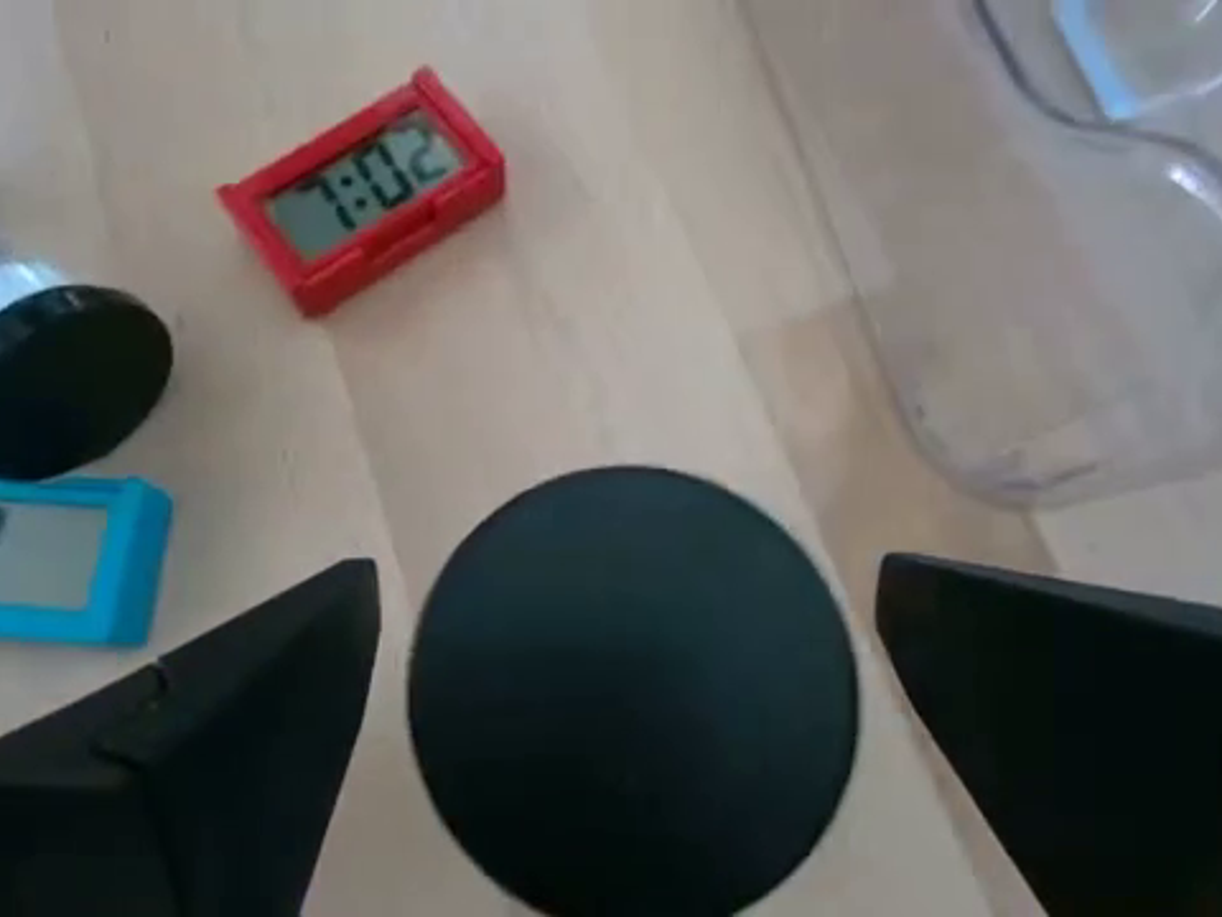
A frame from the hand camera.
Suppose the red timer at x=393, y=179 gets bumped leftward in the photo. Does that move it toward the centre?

no

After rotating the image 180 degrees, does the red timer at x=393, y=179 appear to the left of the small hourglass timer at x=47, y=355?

yes

